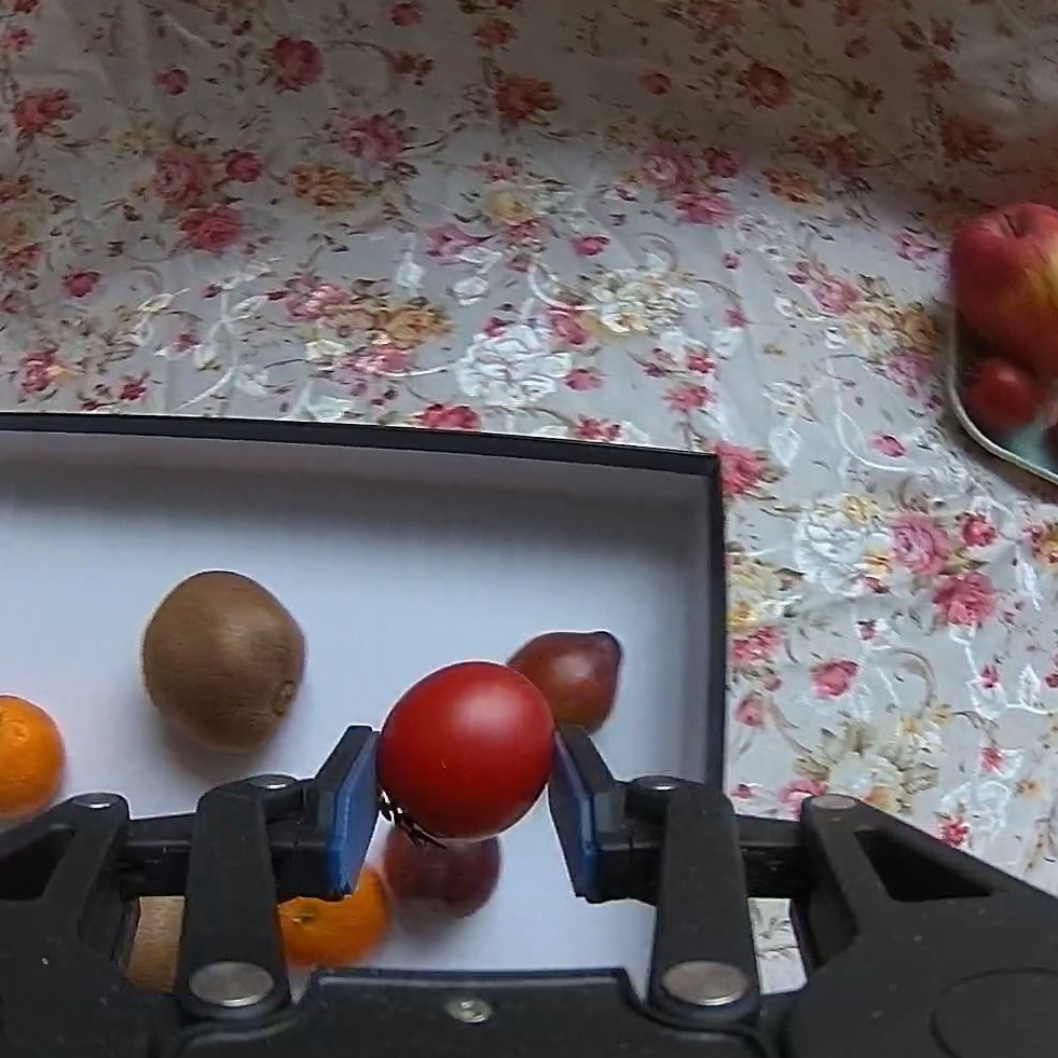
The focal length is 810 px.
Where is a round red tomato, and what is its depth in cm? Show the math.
Location: (466, 743)
Edge pixels: (406, 812), (533, 685)
Size in pixels = sqrt((533 - 406)^2 + (812 - 685)^2) = 180 px
True size: about 3.3 cm
Distance = focal length * true size / size in pixels = 810 * 3.3 / 180 = 14.8 cm
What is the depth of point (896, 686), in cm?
26.0
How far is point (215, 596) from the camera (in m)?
0.236
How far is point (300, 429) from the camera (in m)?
0.260
